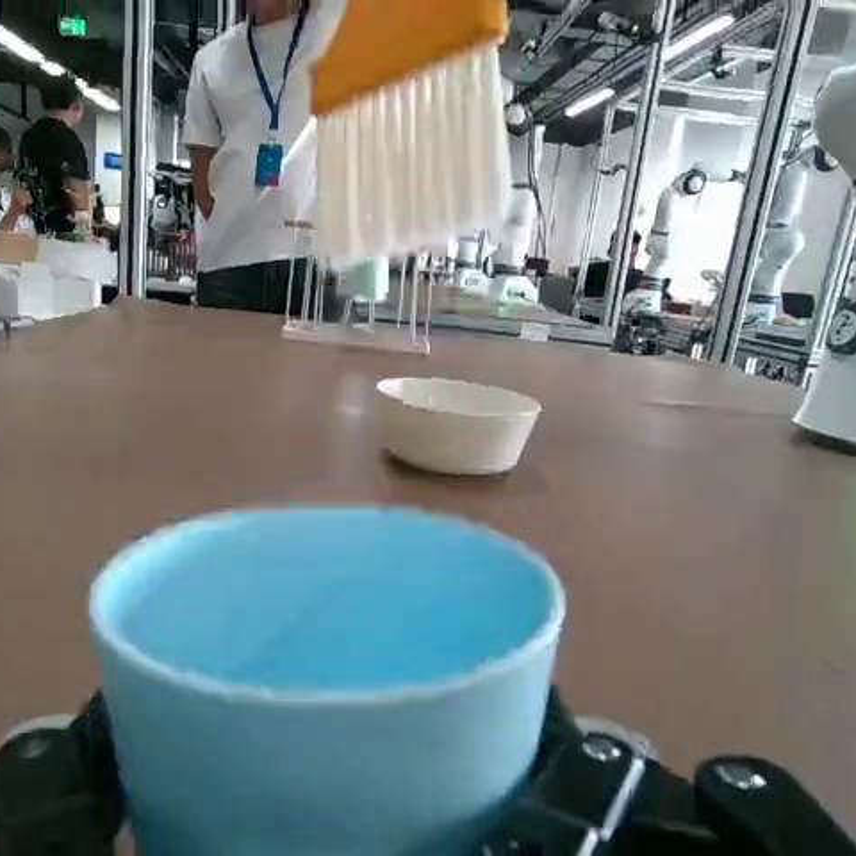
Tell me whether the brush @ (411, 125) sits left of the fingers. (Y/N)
N

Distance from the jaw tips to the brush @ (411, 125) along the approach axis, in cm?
21.2 centimeters

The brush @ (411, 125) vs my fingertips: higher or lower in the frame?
higher

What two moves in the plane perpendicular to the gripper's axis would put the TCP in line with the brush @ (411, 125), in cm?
2.1 centimeters right, 18.1 centimeters up

